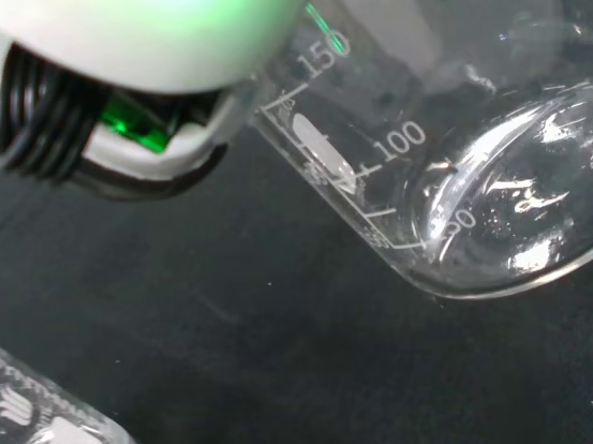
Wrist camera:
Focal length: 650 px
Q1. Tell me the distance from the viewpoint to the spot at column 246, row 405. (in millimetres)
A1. Looks like 202 millimetres.

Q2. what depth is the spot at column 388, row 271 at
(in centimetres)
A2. 20.8 centimetres, roughly.

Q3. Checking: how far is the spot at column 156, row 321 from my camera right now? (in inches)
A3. Depth: 9.9 inches.

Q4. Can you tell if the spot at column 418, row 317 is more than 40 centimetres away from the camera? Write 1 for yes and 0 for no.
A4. 0

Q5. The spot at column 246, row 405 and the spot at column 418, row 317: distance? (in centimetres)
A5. Best guess: 6.0 centimetres.

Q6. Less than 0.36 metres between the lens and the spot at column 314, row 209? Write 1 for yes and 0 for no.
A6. 1

